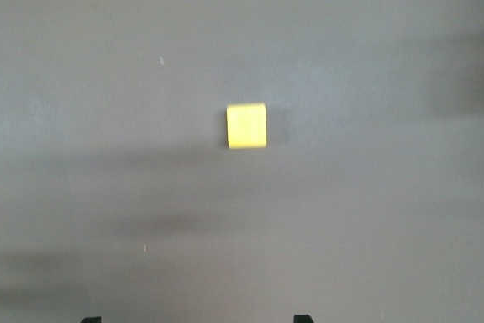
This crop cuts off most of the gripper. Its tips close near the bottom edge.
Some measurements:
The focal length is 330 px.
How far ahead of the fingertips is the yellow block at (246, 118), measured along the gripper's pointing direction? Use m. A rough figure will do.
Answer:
Close to 0.26 m.
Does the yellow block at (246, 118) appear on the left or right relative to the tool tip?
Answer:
From what I can see, right.
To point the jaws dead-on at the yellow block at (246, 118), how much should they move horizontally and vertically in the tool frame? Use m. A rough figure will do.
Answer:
It's 0.05 m to the right and 0.14 m up in the gripper's frame.
